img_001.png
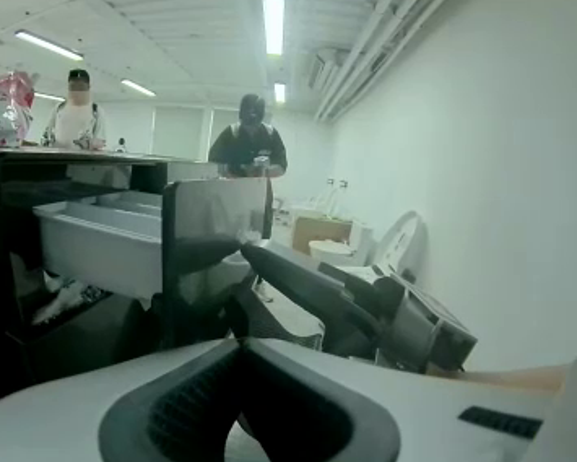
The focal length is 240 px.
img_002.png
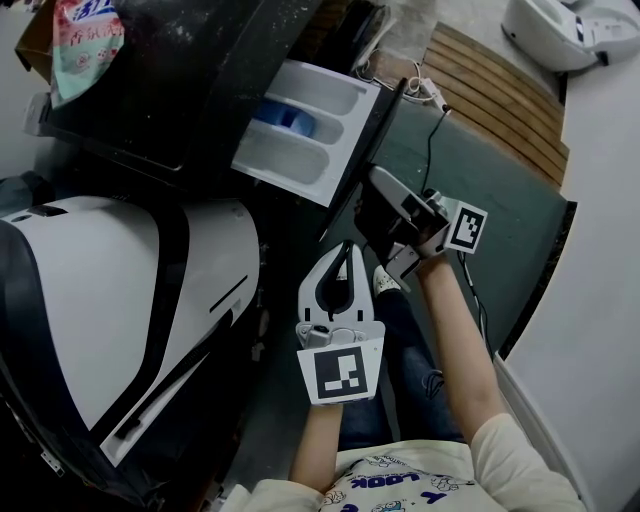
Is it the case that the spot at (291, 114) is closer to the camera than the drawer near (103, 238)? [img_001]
no

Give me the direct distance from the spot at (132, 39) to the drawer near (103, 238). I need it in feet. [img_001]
12.7 feet

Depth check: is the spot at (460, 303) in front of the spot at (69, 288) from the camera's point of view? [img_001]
no

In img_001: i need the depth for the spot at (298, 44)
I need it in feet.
8.5 feet

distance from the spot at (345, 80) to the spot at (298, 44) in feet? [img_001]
3.0 feet

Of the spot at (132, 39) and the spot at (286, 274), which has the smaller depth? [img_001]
the spot at (286, 274)

